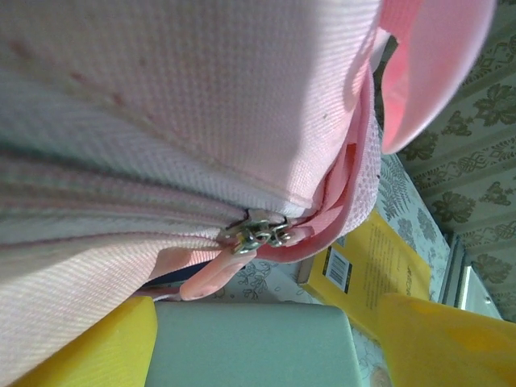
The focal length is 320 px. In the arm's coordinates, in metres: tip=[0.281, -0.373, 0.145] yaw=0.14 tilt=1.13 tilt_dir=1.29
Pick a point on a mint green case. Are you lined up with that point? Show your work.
Mint green case: pixel (210, 344)
Where the gripper would land, going straight down: (151, 333)
Offset right in the image ≈ 0.033 m
Offset up in the image ≈ -0.004 m
Image right, in the arm's axes = (cos(yaw), sin(yaw)) = (cos(0.14), sin(0.14)) = (0.990, 0.140)
Image up, in the arm's axes = (-sin(yaw), cos(yaw)) = (-0.140, 0.990)
Move = offset right × image right + offset up × image up = 0.033 × (0.990, 0.140) + (-0.004) × (-0.140, 0.990) = (0.033, 0.001) m
New position = tip + move = (0.281, -0.373) + (0.033, 0.001) = (0.314, -0.372) m
Length of the move = √(0.033² + 0.001²) = 0.033 m
Lined up (within 0.02 m)? 0.033 ≥ 0.02, so no
